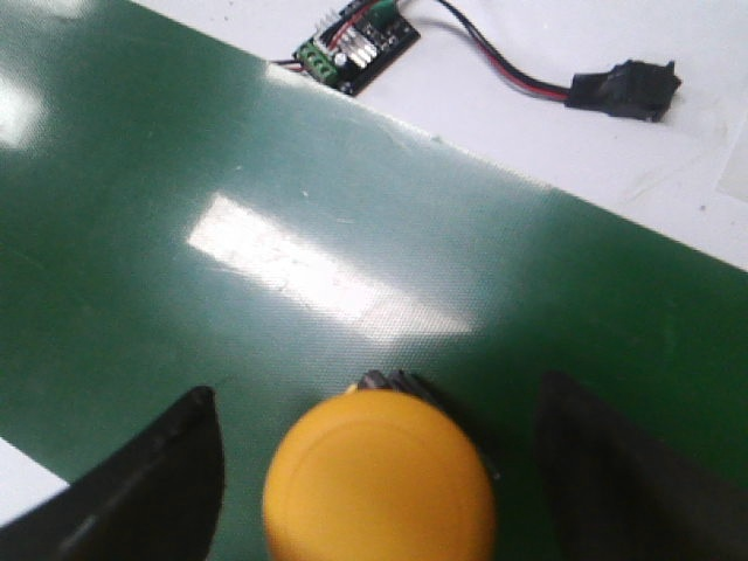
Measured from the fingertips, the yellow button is 1.4cm away.
